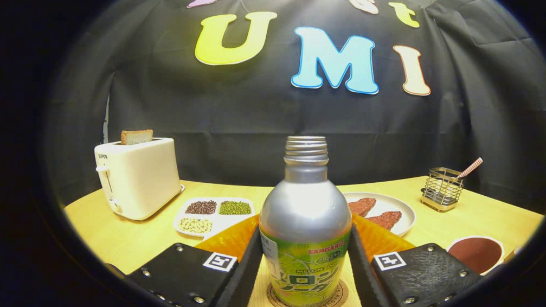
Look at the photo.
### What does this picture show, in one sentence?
A gripper is around an open metallic bottle with a green and yellow label, on a table with a white toaster, a divided dish and a plate of food, in front of a black backdrop with colorful letters.

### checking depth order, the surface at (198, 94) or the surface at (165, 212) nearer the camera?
The surface at (165, 212) is nearer.

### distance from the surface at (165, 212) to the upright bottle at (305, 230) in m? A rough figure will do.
Approximately 0.36 m.

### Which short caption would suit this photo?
A gripper reaches around a silver-topped bottle on a table set with food.

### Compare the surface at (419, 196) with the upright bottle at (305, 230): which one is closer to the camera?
Going with the upright bottle at (305, 230).

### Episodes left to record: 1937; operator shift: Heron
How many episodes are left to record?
1937 episodes

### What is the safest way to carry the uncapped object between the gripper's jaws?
Keep it upright and steady

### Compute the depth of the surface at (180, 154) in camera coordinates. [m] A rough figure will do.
The surface at (180, 154) sits about 0.56 m away.

